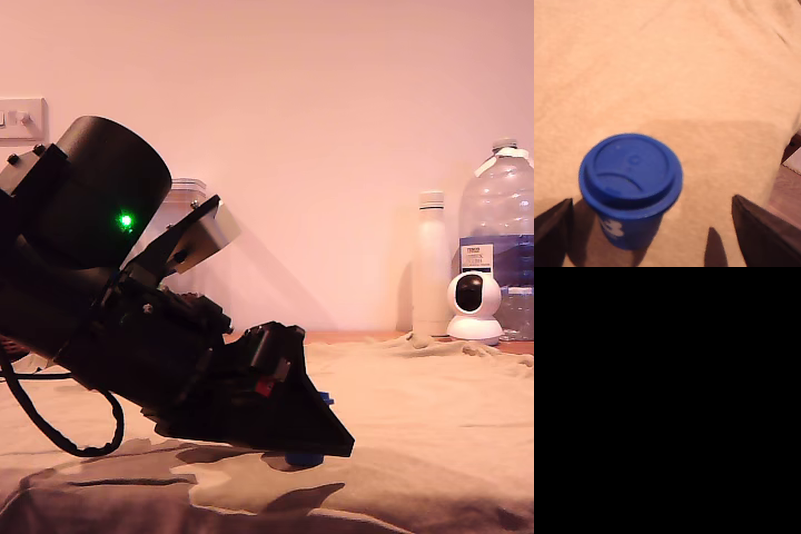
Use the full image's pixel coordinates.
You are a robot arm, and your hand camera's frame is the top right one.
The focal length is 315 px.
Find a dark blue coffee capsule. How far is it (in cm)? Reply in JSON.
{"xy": [630, 186], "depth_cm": 9.8}
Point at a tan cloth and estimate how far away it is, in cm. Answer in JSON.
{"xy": [588, 57], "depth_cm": 19.1}
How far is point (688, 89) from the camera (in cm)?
19.1
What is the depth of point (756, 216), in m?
0.10
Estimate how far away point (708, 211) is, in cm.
14.7
